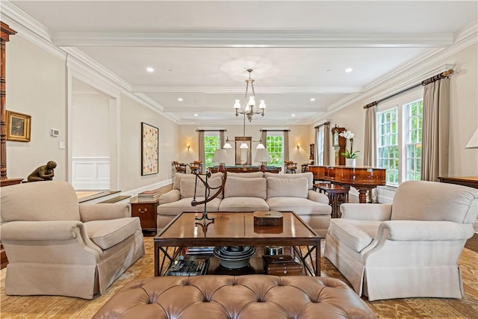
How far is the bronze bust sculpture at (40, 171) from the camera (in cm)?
308.0
